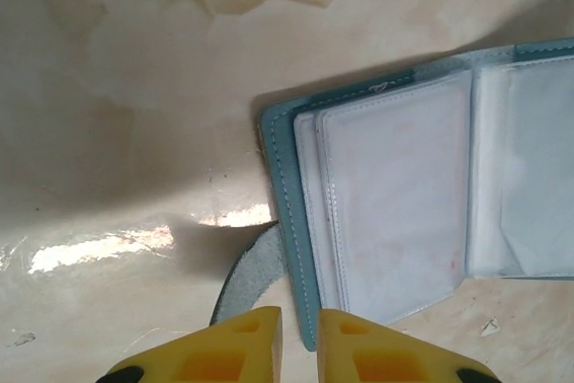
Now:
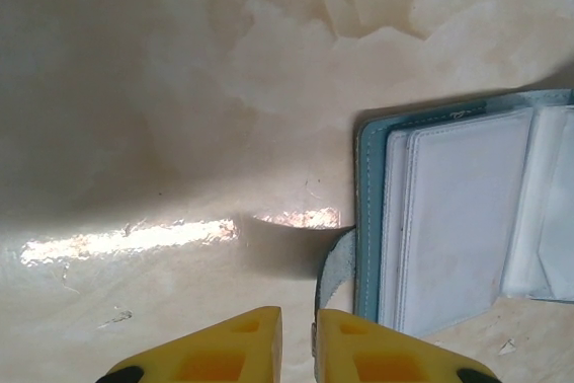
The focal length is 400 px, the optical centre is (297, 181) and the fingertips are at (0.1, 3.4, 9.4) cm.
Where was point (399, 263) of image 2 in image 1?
[333, 256]
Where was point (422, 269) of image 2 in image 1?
[362, 259]
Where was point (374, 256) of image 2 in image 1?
[304, 251]
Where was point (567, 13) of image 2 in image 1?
out of view
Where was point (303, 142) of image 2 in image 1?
[196, 136]
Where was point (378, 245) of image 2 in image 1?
[306, 239]
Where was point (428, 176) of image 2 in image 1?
[349, 160]
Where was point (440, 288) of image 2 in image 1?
[389, 277]
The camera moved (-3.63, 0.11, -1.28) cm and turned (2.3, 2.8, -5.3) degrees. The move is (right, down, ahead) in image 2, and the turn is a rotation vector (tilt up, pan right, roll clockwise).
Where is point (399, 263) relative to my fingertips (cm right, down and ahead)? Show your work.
In image 1: (333, 256)
Lens distortion: small
Without the rotation = (333, 256) rotated by (-2.3, -2.8, 5.3) degrees = (306, 275)
Shift in x = 306 - 399 = -93 px
Pixels from centre = 306 - 297 = 9 px
Depth = (focal length * move right - pixels from centre * move ahead) / shift = (400 * (-3.63) - 9 * (-1.28)) / (-93) = (-1452 - (-11.52)) / (-93) = -1440.48 / (-93) = 15.5 cm
Right of the camera = (x - centre x) * depth / focal length = (399 - 297) * 15.5 / 400 = 4.0 cm
Down from the camera = (y - centre y) * depth / focal length = (263 - 181) * 15.5 / 400 = 3.2 cm
From the fingertips = (right, down, depth) - fingertips = (4.0, 3.2, 15.5) - (0.1, 3.4, 9.4) = (3.9, -0.2, 6.1) cm
Would closing now pinch that exact spot? no
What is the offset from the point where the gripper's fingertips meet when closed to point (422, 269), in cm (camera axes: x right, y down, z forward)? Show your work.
In image 1: (362, 259)
Lens distortion: small
Without the rotation = (362, 259) rotated by (-2.3, -2.8, 5.3) degrees = (334, 280)
Shift in x = 334 - 422 = -88 px
Pixels from centre = 334 - 297 = 37 px
Depth = (focal length * move right - pixels from centre * move ahead) / shift = (400 * (-3.63) - 37 * (-1.28)) / (-88) = (-1452 - (-47.36)) / (-88) = -1404.64 / (-88) = 16.0 cm
Right of the camera = (x - centre x) * depth / focal length = (422 - 297) * 16.0 / 400 = 5.0 cm
Down from the camera = (y - centre y) * depth / focal length = (269 - 181) * 16.0 / 400 = 3.5 cm
From the fingertips = (right, down, depth) - fingertips = (5.0, 3.5, 16.0) - (0.1, 3.4, 9.4) = (4.9, 0.1, 6.6) cm
Would closing now pinch that exact spot? no
